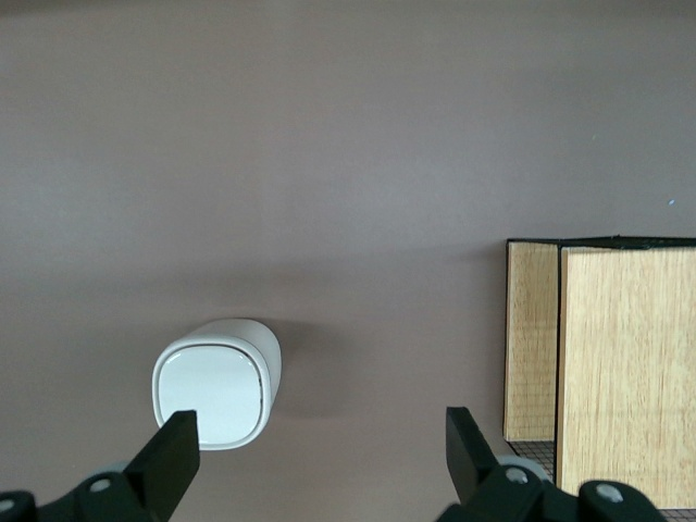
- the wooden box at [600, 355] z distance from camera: 433 millimetres
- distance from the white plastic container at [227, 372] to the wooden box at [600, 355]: 398 millimetres
